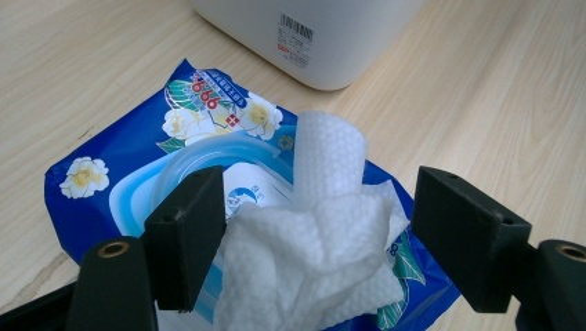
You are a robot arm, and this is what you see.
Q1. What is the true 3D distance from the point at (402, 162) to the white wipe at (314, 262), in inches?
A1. 6.2 inches

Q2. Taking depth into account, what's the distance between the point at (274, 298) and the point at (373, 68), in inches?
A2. 8.8 inches

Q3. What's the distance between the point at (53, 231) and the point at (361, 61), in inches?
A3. 8.9 inches

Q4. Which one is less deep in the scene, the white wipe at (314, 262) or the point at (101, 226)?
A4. the white wipe at (314, 262)

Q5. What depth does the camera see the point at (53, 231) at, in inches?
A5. 7.0 inches

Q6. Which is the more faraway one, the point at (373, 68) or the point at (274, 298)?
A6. the point at (373, 68)

